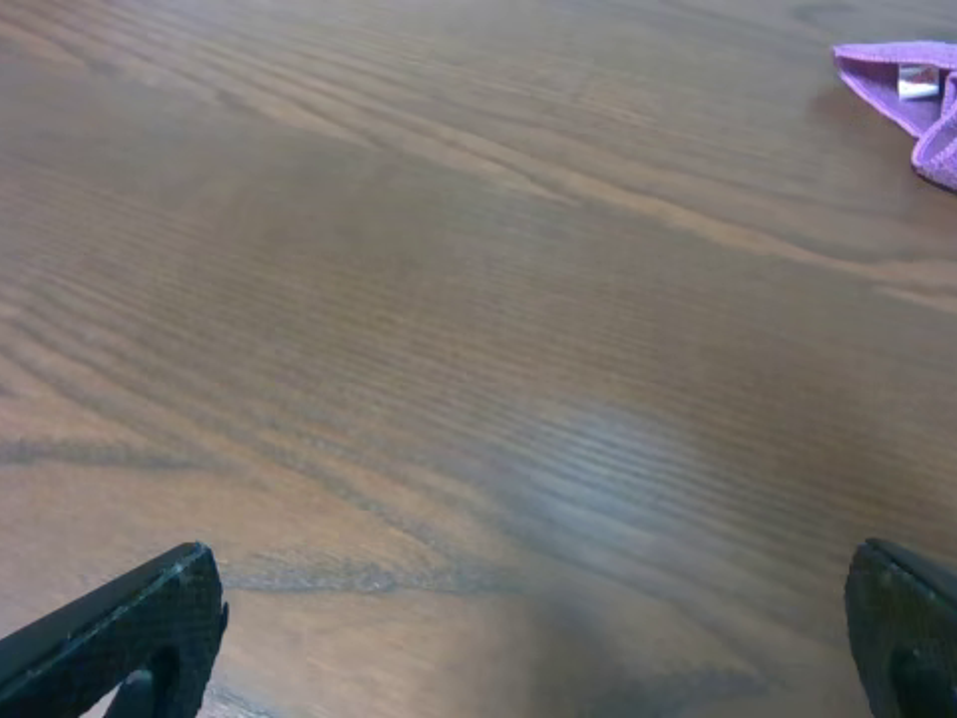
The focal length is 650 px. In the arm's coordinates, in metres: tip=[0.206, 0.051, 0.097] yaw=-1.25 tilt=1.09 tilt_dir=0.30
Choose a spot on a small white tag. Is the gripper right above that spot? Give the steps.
Small white tag: at (918, 76)
Where the gripper would land: below the image
Offset right in the image ≈ 0.222 m
Offset up in the image ≈ 0.314 m
Image right, in the arm's axes = (cos(yaw), sin(yaw)) = (cos(-1.25), sin(-1.25)) = (0.315, -0.949)
Image up, in the arm's axes = (-sin(yaw), cos(yaw)) = (0.949, 0.315)
Move = offset right × image right + offset up × image up = 0.222 × (0.315, -0.949) + 0.314 × (0.949, 0.315) = (0.368, -0.112) m
New position = tip + move = (0.206, 0.051) + (0.368, -0.112) = (0.574, -0.061) m
Distance to move = √(0.368² + (-0.112)²) = 0.385 m
Lined up (within 0.02 m)? 0.385 ≥ 0.02, so no
